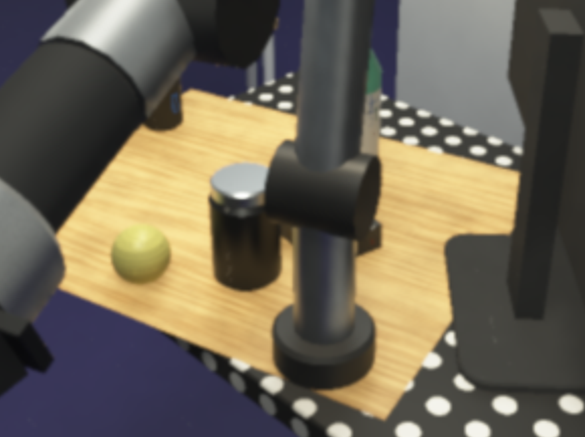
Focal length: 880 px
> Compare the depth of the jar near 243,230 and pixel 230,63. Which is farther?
I'd go with the jar near 243,230.
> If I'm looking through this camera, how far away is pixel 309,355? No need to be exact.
Pixel 309,355 sits about 72 cm away.
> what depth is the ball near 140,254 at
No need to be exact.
About 82 cm from the camera.
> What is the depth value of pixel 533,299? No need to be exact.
Close to 78 cm.
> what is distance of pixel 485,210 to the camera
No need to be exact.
Its depth is about 96 cm.
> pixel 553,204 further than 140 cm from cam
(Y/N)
N
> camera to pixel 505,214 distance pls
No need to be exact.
Its depth is about 95 cm.
